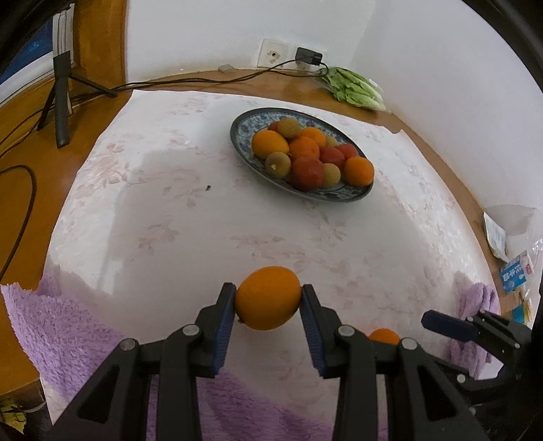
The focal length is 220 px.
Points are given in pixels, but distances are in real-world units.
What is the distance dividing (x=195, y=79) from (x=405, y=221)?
447 mm

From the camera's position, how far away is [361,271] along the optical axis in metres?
0.176

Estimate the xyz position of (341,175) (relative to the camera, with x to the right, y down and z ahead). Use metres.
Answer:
(0.077, -0.050, 0.224)

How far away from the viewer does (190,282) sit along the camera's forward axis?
5.26 inches

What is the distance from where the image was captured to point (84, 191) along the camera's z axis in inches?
5.73

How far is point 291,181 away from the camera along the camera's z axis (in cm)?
19.1

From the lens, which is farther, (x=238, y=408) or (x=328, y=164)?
(x=328, y=164)

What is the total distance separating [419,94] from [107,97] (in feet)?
2.758

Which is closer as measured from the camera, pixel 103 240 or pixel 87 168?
pixel 103 240

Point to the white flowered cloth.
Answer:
[169, 212]

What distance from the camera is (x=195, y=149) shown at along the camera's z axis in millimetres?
211

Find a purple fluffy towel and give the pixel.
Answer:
(57, 331)

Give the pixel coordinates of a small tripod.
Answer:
[62,99]

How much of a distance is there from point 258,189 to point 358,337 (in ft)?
0.510

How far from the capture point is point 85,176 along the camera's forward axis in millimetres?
155

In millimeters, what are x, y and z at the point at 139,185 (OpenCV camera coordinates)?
(-119, -34, 167)

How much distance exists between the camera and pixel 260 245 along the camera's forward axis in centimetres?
16.5

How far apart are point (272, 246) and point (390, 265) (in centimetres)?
12.5

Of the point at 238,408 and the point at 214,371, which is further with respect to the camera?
the point at 238,408

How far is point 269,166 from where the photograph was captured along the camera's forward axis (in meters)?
0.186
